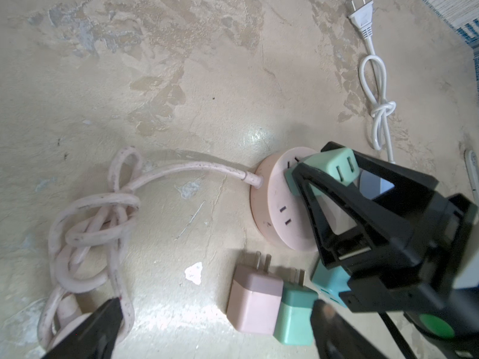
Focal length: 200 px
If the teal charger near (329,279) were pushed straight away from the pink charger near (254,301), which way would it move from the camera's view, left or right?
[a] left
[b] right
=> b
In image coordinates where x increases rightward, what sign, positive or negative, does the horizontal displacement from the pink charger near (254,301) to the teal charger near (329,279) have?
[a] positive
[b] negative
=> a
